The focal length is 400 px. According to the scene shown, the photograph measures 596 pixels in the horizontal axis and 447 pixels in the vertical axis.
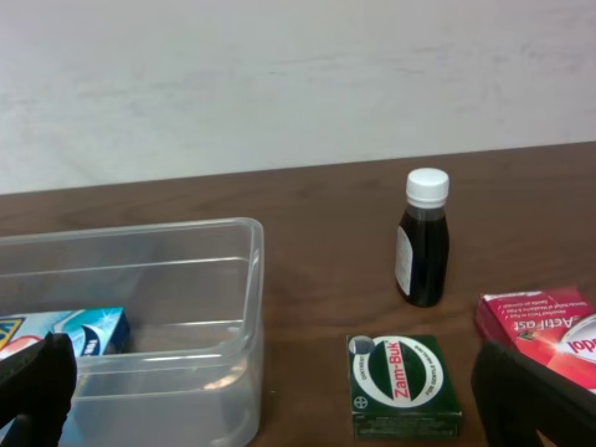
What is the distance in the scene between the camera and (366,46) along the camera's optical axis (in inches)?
20.55

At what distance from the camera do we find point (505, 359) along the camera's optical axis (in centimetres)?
8.7

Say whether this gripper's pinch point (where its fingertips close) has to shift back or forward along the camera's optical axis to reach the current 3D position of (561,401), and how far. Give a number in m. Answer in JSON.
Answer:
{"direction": "back", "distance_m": 0.024}

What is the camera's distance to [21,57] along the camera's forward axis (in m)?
0.506

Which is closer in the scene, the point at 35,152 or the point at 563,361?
the point at 563,361

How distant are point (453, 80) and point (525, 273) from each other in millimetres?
297

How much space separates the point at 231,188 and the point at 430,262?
1.090ft

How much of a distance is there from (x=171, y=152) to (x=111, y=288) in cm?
30.9

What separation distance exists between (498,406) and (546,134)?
0.621 metres

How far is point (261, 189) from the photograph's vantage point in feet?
1.852

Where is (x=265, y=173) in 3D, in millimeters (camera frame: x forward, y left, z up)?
(609, 51, 76)

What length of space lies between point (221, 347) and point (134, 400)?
2.15 inches

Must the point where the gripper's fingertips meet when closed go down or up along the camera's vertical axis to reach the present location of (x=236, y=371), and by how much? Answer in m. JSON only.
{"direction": "down", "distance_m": 0.040}

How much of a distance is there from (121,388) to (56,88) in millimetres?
491

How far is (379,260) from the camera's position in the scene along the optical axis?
1.336ft

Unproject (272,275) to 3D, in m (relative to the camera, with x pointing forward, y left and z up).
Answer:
(0.400, 0.026, -0.051)

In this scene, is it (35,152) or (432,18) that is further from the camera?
(35,152)

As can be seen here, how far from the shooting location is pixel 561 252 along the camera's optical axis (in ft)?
1.300

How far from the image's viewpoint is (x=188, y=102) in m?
0.547

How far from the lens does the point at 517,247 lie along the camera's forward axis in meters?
0.407

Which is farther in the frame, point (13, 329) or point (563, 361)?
point (13, 329)

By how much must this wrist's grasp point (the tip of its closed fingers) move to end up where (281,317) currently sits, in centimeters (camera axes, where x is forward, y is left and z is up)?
(25.4, 0.9, -4.7)

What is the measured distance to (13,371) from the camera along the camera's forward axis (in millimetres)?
71

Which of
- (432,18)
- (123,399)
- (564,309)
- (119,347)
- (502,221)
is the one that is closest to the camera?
(123,399)

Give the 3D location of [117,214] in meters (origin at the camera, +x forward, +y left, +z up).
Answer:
(0.533, 0.246, 0.013)

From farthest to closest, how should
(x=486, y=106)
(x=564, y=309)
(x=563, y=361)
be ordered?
(x=486, y=106) > (x=564, y=309) > (x=563, y=361)

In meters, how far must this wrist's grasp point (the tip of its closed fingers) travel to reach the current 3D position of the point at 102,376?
0.136
